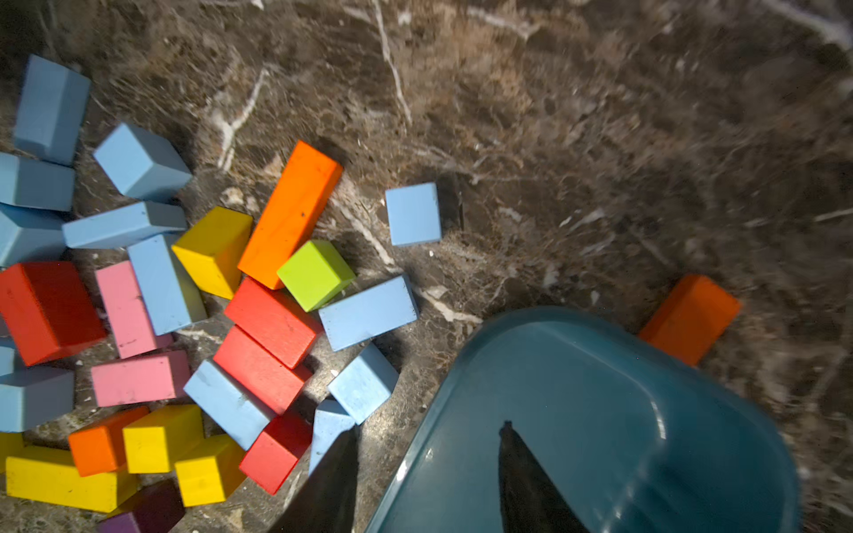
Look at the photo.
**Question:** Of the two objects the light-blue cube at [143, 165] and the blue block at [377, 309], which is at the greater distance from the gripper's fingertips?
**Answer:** the light-blue cube

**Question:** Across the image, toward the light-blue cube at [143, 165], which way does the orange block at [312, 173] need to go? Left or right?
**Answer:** left

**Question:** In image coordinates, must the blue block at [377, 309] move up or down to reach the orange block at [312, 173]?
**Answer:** up

